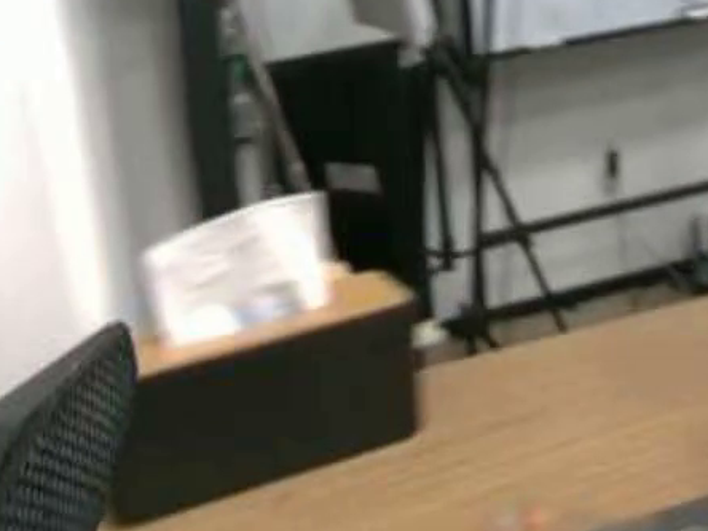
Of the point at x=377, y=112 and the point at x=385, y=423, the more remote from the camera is the point at x=377, y=112.
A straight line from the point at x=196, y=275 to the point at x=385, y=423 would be 15.5 cm long.
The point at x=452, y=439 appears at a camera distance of 54.7 cm.
